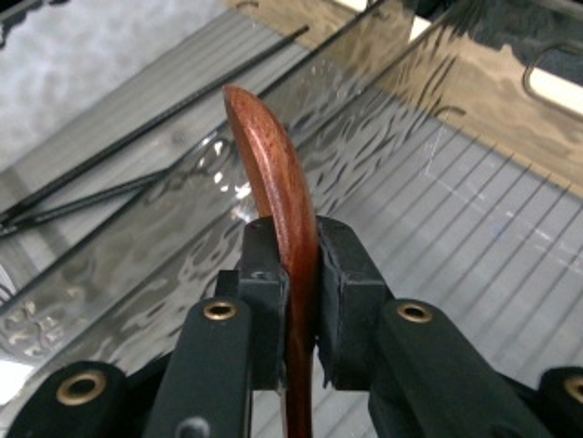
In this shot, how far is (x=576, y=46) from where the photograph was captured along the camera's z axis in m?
0.181

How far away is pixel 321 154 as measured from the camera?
6.38 inches

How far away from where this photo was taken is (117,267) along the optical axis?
144 mm

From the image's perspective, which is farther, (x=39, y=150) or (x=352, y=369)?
(x=39, y=150)

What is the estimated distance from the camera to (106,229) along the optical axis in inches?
5.20

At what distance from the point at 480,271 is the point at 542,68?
9.9 centimetres

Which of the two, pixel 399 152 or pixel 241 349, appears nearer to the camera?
pixel 241 349

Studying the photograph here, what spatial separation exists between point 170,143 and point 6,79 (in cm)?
10.0

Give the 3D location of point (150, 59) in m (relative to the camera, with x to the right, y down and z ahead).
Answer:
(-0.103, -0.117, 0.280)

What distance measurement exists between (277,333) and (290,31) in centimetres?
26.2

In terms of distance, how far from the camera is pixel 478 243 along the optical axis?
20.1 cm

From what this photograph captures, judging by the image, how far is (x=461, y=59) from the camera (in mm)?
214

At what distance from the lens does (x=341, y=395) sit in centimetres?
17.1

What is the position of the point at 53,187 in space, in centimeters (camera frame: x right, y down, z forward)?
(-14.5, -1.9, 22.8)

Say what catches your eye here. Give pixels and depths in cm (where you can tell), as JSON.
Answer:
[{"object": "clear plastic bin", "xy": [507, 247]}, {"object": "reddish-brown wooden utensil", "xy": [277, 172], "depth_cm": 8.8}]

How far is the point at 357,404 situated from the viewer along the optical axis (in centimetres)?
16.9

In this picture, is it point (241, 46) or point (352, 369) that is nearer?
point (352, 369)
